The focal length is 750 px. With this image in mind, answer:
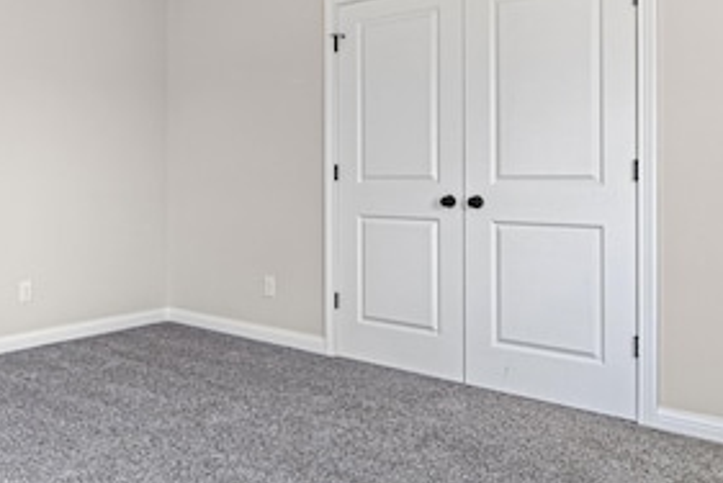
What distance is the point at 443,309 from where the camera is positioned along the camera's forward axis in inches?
161

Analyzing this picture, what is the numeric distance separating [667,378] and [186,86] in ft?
10.6

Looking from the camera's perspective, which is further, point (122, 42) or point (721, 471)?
point (122, 42)

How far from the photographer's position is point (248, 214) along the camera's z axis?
4.76 meters

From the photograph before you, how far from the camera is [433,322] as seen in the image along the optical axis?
4.11 m

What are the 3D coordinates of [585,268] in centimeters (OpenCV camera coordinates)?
(94, 10, 366)

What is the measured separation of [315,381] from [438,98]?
5.17 feet

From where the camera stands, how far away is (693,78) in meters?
3.32

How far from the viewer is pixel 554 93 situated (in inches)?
143

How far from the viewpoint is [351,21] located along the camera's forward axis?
4.21m

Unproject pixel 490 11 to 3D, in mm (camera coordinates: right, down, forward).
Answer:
(586, -1120, 3753)

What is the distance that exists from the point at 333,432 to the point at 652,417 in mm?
1320

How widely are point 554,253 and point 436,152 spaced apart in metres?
0.76

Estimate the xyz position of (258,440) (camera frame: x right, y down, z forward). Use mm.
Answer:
(-427, 782, 3024)

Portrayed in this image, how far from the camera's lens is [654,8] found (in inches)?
133

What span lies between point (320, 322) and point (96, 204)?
1.64m

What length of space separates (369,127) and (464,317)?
3.68ft

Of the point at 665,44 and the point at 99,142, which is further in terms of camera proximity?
the point at 99,142

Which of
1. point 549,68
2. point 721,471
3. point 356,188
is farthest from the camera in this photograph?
point 356,188

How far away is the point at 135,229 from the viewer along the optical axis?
4.94 metres

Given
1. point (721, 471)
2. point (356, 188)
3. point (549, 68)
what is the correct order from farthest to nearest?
point (356, 188), point (549, 68), point (721, 471)

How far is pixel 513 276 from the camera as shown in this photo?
3.85 meters
